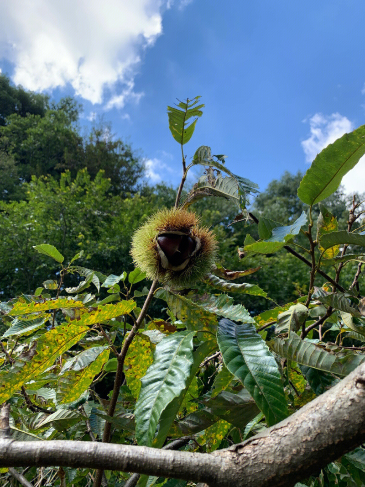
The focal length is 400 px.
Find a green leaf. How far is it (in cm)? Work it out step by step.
Pixel: (162, 383)
Edges: (138, 443), (185, 331)
Size in the image = √((185 − 138)² + (443 − 331)²) = 121 px
Actual size ≈ 10.6 cm
Distance from the camera = focal length × actual size / size in the image = 400 × 10.6 / 121 = 35.0 cm
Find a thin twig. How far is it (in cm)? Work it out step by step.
Pixel: (317, 322)
Edges: (300, 337), (332, 309)
Size in the image = √((332 − 300)² + (337 − 309)²) = 43 px
Actual size ≈ 5.4 cm
Distance from the camera = focal length × actual size / size in the image = 400 × 5.4 / 43 = 50.2 cm
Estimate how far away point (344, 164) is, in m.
0.401
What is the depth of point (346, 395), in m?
0.270
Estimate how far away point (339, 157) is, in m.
0.400
